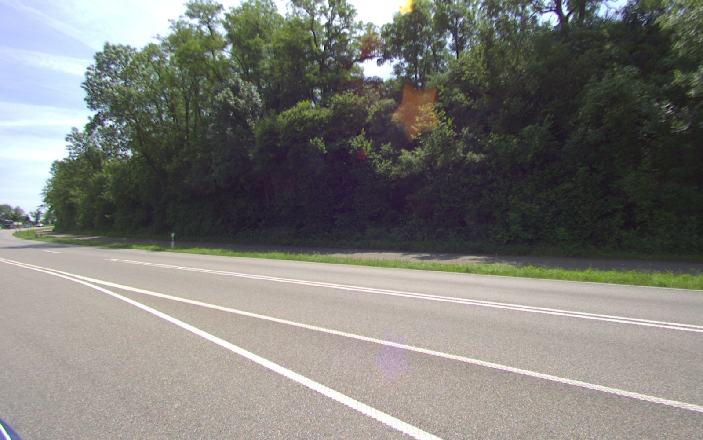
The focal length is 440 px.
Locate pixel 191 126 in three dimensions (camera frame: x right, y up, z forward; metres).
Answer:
(-17.52, 9.86, 47.96)

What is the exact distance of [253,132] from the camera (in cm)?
2836

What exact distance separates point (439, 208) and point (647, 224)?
8.67 metres

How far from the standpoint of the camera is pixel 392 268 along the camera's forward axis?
44.4 feet

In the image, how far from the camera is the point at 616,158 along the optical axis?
17395 millimetres

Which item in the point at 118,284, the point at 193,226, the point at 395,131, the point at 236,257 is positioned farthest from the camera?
the point at 193,226

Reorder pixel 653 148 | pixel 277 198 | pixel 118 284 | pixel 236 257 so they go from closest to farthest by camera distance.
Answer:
pixel 118 284 < pixel 653 148 < pixel 236 257 < pixel 277 198

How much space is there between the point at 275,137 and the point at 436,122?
1081 cm

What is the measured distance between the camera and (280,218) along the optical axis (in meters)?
33.5

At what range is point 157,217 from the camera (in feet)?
153

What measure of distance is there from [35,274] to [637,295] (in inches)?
634

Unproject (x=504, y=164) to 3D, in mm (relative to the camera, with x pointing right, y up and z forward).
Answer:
(7101, 2503, 20252)

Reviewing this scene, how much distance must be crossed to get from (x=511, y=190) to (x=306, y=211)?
1368cm

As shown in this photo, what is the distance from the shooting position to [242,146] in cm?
3117

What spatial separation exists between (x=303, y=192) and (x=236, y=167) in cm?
1015

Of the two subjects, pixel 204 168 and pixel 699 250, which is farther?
pixel 204 168

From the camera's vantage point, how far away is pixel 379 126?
90.0ft

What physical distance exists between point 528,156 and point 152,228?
39.2 metres

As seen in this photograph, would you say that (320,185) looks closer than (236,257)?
No

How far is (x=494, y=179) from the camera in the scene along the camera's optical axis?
72.7ft

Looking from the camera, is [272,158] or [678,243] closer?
[678,243]

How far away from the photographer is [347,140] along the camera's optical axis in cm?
2647

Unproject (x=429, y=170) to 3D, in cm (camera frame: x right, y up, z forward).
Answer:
(422, 261, 2359)
